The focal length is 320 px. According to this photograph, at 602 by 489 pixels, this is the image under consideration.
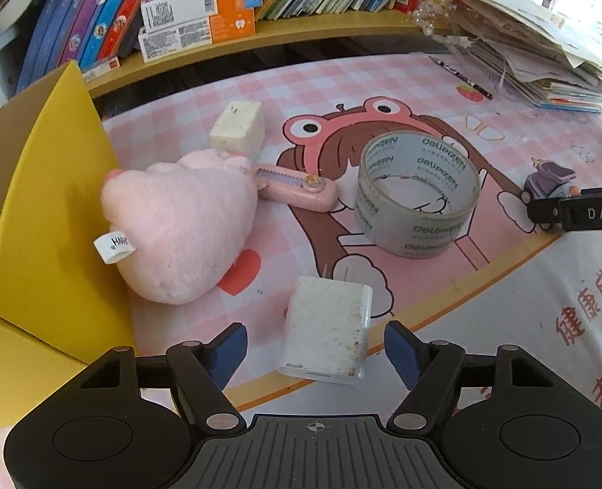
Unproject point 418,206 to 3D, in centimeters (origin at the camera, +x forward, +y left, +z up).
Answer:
(23.1, -8.9, 2.9)

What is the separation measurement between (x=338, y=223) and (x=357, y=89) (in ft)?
0.649

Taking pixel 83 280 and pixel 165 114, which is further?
pixel 165 114

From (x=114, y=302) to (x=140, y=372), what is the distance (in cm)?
10.3

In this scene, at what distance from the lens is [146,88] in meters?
0.405

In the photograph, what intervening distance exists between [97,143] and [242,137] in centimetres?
12.0

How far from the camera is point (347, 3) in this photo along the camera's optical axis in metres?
0.395

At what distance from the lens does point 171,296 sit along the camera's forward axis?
158mm

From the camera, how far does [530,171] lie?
0.260m

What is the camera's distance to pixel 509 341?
16.9 centimetres

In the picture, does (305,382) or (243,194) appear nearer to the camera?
(305,382)

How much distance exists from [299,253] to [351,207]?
0.178 feet

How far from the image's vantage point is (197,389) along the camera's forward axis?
0.072m

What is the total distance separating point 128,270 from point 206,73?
46.0 centimetres

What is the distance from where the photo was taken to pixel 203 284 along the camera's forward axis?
0.166 m

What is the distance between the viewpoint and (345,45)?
528 millimetres

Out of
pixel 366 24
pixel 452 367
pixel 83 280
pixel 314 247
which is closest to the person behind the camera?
pixel 452 367

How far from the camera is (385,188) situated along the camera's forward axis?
0.242 meters

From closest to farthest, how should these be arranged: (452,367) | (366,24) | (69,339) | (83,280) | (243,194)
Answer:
(452,367) < (69,339) < (83,280) < (243,194) < (366,24)

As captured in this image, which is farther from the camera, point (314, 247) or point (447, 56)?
point (447, 56)

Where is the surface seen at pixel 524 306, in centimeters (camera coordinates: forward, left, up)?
(18.2, -15.7, -4.3)

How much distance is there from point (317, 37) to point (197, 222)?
0.352 m

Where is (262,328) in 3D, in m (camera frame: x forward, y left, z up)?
(0.182, 0.023, -0.049)
